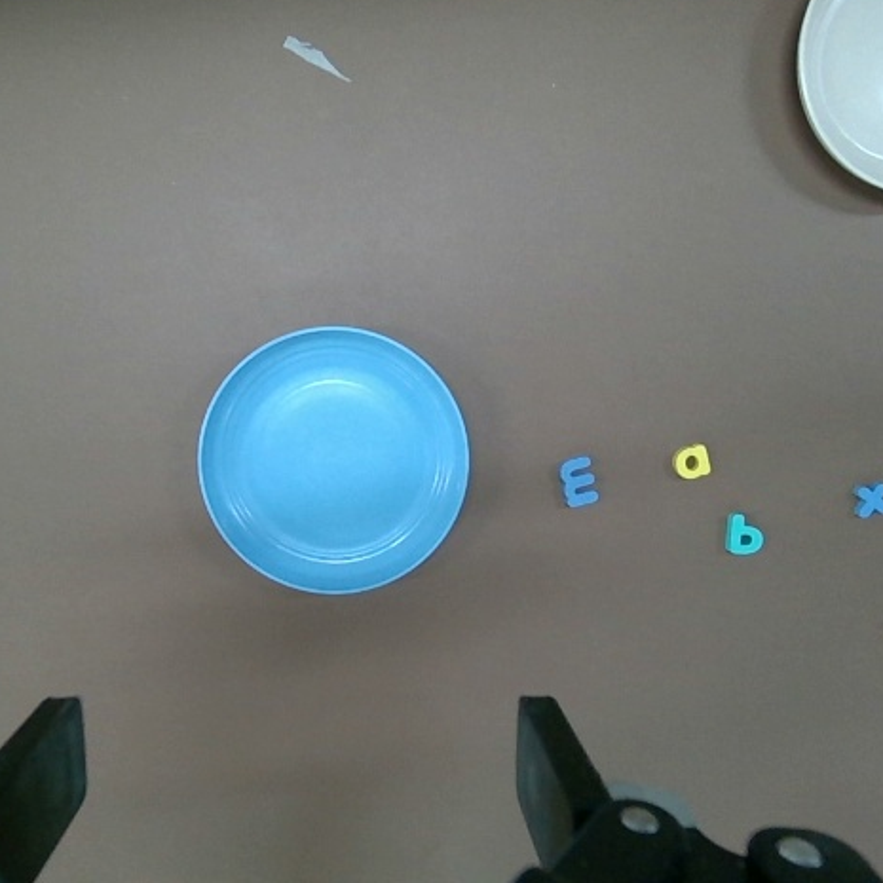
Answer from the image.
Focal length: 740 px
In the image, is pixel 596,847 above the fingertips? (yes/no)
No.
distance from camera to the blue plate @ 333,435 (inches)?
21.7 inches from the camera.
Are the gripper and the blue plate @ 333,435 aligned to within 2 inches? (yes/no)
Yes.
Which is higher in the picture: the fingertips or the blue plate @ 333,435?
In the picture, the blue plate @ 333,435 appears higher than the fingertips.
